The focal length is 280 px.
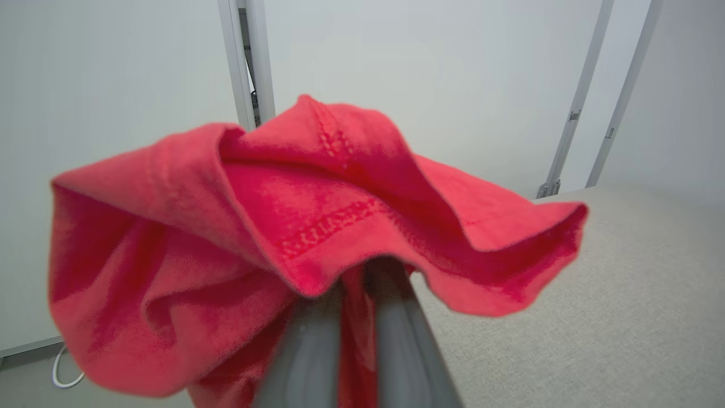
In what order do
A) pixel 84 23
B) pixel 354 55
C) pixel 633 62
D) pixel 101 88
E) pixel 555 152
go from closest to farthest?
pixel 84 23 → pixel 101 88 → pixel 354 55 → pixel 633 62 → pixel 555 152

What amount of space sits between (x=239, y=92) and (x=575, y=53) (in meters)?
1.015

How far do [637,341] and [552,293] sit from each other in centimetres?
9.6

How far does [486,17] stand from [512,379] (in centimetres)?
78.7

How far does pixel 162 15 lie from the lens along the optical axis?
0.449m

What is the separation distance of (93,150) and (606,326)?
2.778 feet

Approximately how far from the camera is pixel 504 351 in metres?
0.287

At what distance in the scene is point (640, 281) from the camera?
1.220ft

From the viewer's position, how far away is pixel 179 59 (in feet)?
1.598

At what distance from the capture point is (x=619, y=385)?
0.833 ft

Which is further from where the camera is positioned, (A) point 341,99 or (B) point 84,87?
(A) point 341,99

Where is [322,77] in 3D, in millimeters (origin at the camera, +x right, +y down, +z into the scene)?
(-82, -274, 599)

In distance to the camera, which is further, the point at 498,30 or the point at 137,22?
the point at 498,30

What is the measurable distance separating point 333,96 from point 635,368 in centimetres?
65.1

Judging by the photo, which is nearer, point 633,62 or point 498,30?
point 498,30

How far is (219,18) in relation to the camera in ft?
1.593

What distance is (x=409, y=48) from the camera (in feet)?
2.108

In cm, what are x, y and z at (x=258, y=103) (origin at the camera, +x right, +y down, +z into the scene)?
(-21.5, -21.1, 57.8)

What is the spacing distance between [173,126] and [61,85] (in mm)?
175

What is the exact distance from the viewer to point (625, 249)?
1.429 ft

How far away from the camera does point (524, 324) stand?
317 mm

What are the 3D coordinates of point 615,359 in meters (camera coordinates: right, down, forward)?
(0.273, 0.168, 0.276)

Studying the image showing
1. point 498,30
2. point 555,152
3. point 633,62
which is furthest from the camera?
point 555,152
